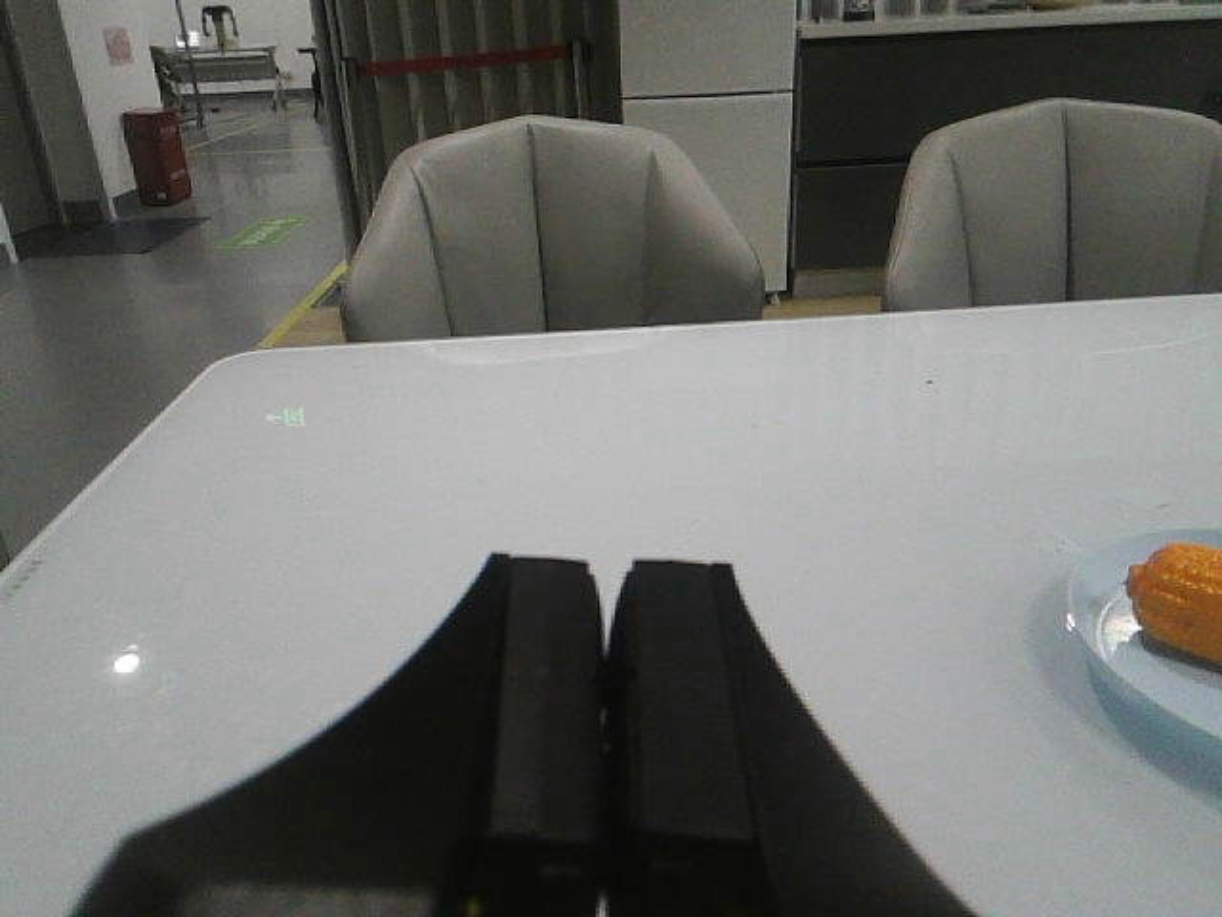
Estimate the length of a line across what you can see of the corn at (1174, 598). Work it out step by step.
True size ≈ 4.7 cm
Edge pixels: (1174, 543), (1174, 646)
Size in the image = 646 − 543 = 103 px
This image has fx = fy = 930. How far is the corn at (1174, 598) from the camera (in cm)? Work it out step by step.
Depth = focal length × true size ÷ size in the image = 930 × 4.7 ÷ 103 = 42.4 cm
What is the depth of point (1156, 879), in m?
0.33
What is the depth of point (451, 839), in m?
0.07
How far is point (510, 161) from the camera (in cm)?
116.2
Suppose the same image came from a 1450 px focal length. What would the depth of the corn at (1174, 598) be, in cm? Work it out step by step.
Depth = focal length × true size ÷ size in the image = 1450 × 4.7 ÷ 103 = 66.2 cm
